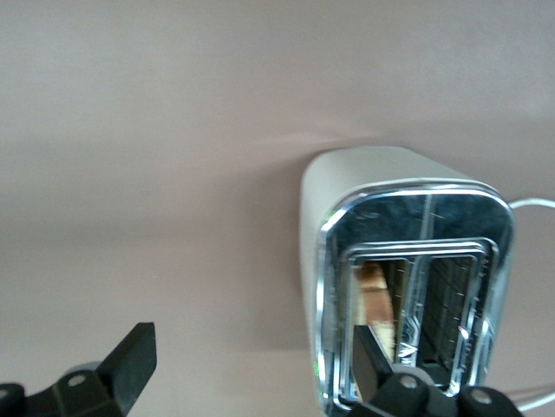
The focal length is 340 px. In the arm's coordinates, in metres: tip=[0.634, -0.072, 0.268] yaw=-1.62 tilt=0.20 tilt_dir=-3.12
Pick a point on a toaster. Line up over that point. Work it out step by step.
Toaster: at (348, 209)
Spot straight below the gripper: (265, 190)
Offset right in the image ≈ 0.062 m
Offset up in the image ≈ 0.033 m (measured parallel to the ground, though from here the point appears below the landing spot)
Image right, in the arm's axes = (cos(yaw), sin(yaw)) = (cos(-1.62), sin(-1.62)) = (-0.049, -0.999)
Image up, in the arm's axes = (-sin(yaw), cos(yaw)) = (0.999, -0.049)
Move = offset right × image right + offset up × image up = 0.062 × (-0.049, -0.999) + 0.033 × (0.999, -0.049) = (0.030, -0.064) m
Goal = tip + move = (0.634, -0.072) + (0.030, -0.064) = (0.664, -0.136) m
Distance to move = √(0.030² + (-0.064)²) = 0.071 m
Lined up already (within 0.02 m)? 0.071 ≥ 0.02, so no
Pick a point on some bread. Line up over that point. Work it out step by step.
Bread: at (375, 301)
Spot straight below the gripper: (265, 190)
Offset right in the image ≈ 0.088 m
Offset up in the image ≈ -0.042 m
Image right, in the arm's axes = (cos(yaw), sin(yaw)) = (cos(-1.62), sin(-1.62)) = (-0.049, -0.999)
Image up, in the arm's axes = (-sin(yaw), cos(yaw)) = (0.999, -0.049)
Move = offset right × image right + offset up × image up = 0.088 × (-0.049, -0.999) + (-0.042) × (0.999, -0.049) = (-0.046, -0.086) m
Goal = tip + move = (0.634, -0.072) + (-0.046, -0.086) = (0.588, -0.158) m
Distance to move = √((-0.046)² + (-0.086)²) = 0.098 m
Lined up already (within 0.02 m)? 0.098 ≥ 0.02, so no
